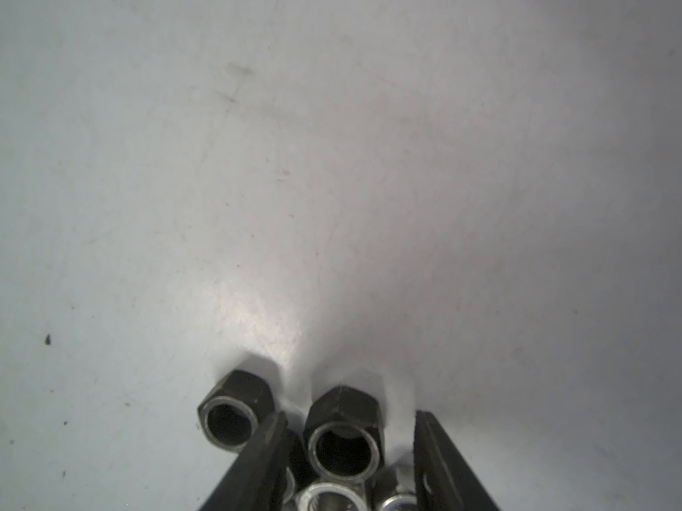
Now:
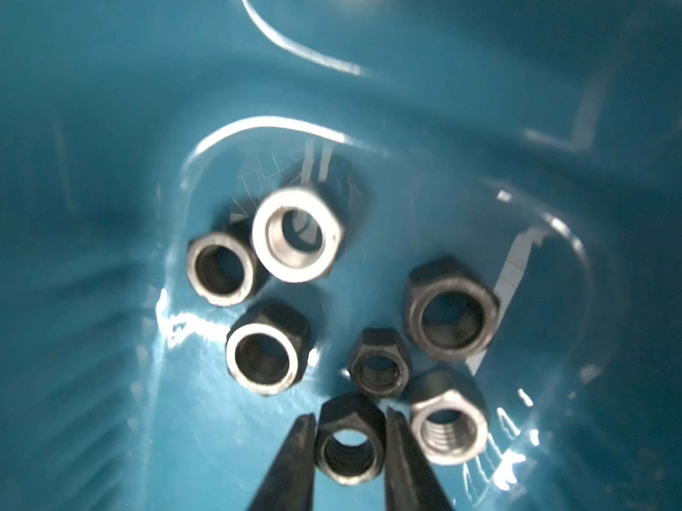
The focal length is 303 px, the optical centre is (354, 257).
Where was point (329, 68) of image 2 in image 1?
out of view
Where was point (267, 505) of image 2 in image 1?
on the gripper
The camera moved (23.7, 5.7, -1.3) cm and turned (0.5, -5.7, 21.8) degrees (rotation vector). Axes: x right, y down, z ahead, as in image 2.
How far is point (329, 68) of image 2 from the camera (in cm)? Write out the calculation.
In image 1: out of view, so can't triangulate
Depth by eye: about 7.9 cm
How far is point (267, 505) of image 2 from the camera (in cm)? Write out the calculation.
In image 1: it moves with the camera, so can't triangulate
Depth by eye: about 6.1 cm
